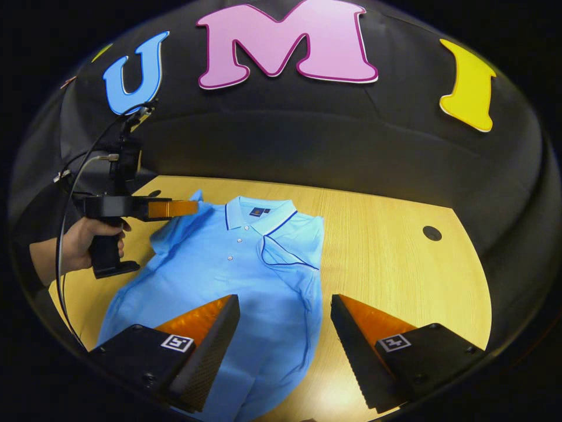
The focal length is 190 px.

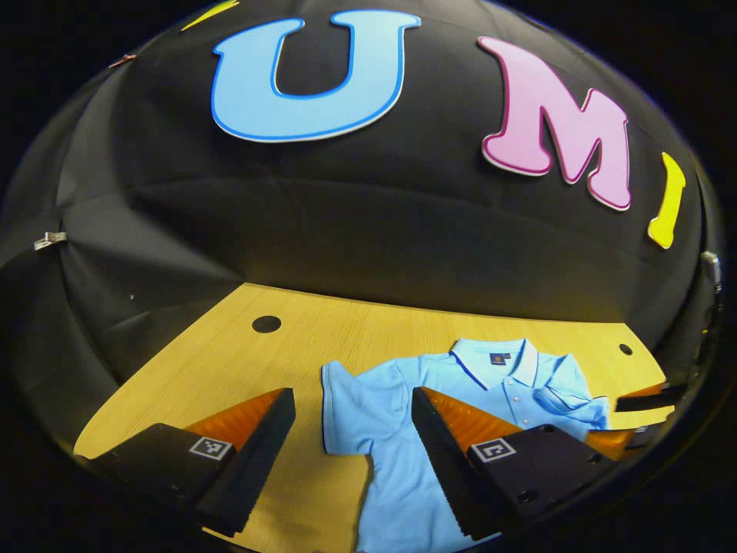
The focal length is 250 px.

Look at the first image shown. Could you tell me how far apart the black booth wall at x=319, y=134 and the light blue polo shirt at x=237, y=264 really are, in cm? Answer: approx. 32.8 cm
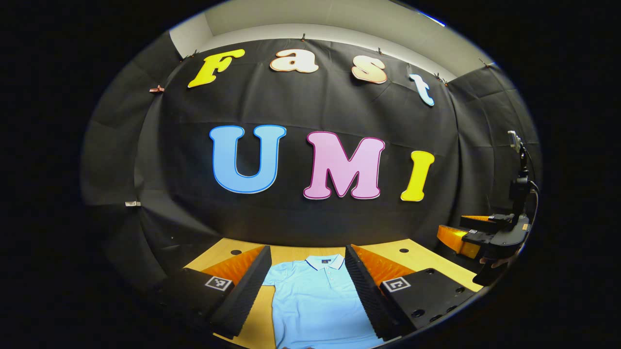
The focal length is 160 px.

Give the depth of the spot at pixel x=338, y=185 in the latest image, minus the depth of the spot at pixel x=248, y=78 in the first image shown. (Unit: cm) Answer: 35.8 cm
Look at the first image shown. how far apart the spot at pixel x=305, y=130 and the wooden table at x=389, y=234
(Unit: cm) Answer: approx. 29.5 cm
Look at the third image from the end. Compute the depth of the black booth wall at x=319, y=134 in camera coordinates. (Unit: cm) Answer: approx. 36.0 cm
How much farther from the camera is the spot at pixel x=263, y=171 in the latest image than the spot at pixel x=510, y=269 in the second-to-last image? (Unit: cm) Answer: 23.3 cm
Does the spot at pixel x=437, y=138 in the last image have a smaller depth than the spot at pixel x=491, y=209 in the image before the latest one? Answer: no
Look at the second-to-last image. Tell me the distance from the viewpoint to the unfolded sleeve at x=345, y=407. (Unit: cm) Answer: approx. 24.9 cm
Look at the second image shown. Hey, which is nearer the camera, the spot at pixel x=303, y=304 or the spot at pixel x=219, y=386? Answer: the spot at pixel x=219, y=386
